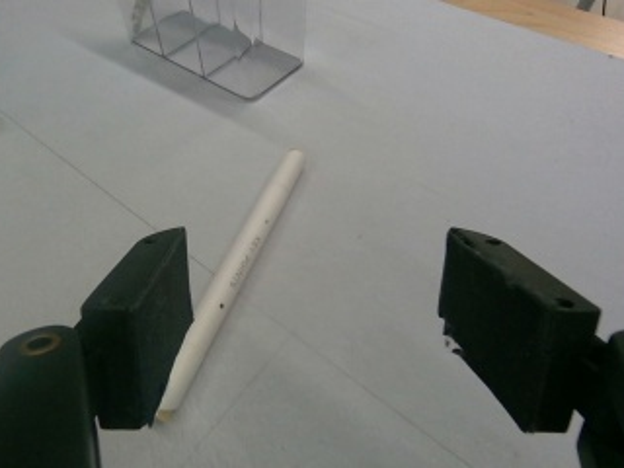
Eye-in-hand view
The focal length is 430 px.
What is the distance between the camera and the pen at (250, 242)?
That's 194 mm.

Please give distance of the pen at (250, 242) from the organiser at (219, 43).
Straight line: 134 mm.

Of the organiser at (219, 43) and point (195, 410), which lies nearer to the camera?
Point (195, 410) is closer to the camera.

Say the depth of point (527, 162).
That's 246 mm.

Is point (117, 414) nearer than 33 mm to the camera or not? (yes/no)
no

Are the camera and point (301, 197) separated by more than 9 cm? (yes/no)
yes

